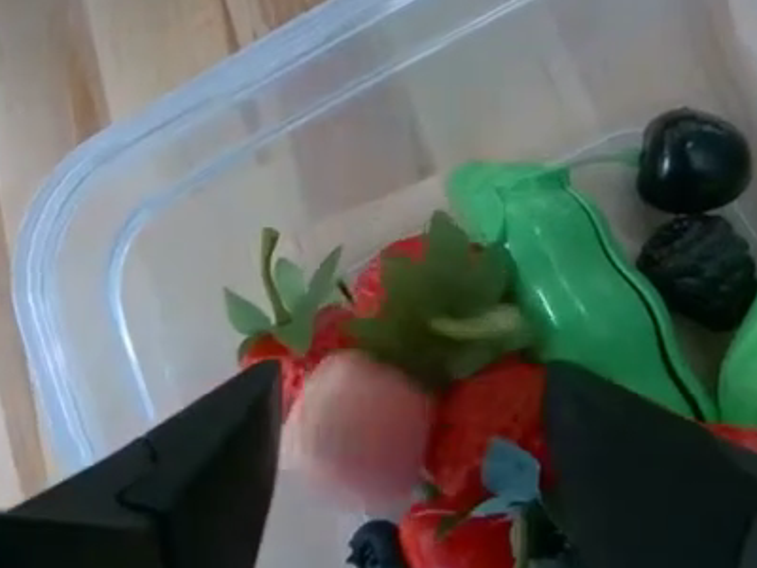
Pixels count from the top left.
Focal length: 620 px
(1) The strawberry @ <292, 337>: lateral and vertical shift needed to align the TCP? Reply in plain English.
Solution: Approximately 2.7 cm left and 0.0 cm up.
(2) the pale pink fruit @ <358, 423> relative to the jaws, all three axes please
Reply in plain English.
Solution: The fingertips need to go 1.2 cm left, 0.8 cm down and 0.3 cm forward.
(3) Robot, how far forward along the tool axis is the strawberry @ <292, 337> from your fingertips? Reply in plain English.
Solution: Roughly 2.2 cm ahead of the tips.
